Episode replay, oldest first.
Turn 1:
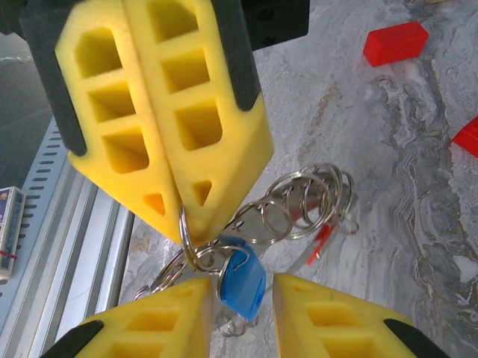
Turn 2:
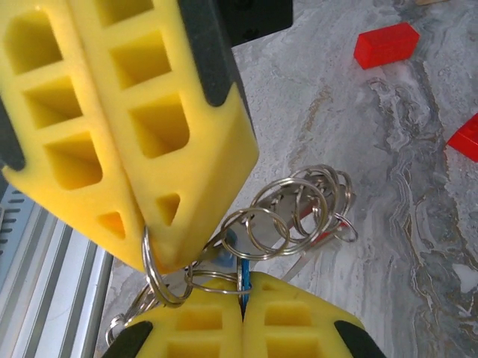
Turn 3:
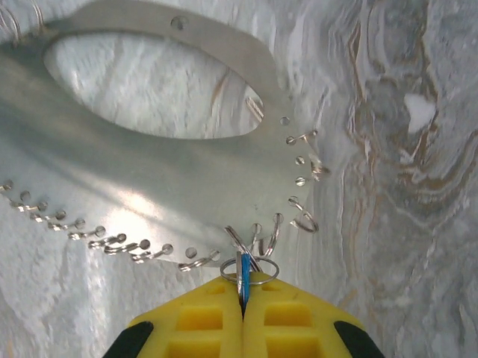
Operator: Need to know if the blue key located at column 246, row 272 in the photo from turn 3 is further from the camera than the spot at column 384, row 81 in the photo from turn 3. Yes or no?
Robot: no
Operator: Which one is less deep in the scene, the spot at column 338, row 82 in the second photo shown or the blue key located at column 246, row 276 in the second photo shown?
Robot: the blue key located at column 246, row 276 in the second photo shown
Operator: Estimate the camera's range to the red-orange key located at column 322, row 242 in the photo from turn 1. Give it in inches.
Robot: ~10.1 inches
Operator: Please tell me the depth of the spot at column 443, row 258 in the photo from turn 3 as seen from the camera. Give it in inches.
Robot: ~6.3 inches
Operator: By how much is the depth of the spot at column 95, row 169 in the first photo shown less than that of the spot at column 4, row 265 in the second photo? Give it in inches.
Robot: 7.6 inches
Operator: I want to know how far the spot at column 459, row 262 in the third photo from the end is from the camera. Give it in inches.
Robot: ~9.4 inches
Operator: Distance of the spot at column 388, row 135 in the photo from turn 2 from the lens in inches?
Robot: ~11.7 inches
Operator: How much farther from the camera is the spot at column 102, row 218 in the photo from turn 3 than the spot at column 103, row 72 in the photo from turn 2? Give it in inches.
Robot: 3.4 inches
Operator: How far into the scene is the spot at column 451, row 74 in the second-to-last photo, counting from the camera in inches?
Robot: ~13.0 inches
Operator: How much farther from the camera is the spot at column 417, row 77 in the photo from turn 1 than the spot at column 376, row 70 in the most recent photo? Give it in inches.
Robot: 7.0 inches
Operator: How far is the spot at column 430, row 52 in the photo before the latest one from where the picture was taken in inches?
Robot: ~13.8 inches
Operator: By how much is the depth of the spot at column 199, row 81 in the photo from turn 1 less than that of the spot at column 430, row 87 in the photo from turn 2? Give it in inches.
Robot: 9.9 inches
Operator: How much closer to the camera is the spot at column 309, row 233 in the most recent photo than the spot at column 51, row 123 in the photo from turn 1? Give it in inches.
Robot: 8.1 inches
